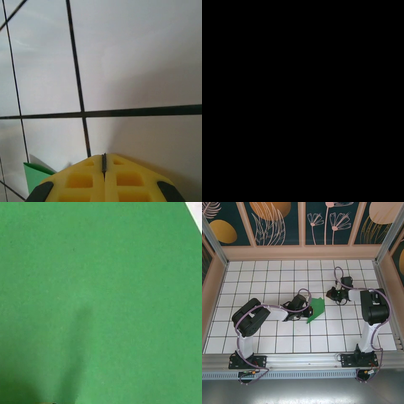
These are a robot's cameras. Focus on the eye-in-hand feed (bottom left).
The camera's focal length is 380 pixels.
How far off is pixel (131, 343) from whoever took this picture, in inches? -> 4.5
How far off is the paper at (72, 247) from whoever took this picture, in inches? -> 4.0
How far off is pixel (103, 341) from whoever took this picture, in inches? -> 4.2
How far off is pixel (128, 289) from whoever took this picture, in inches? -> 4.6
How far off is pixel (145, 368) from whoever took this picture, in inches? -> 4.6
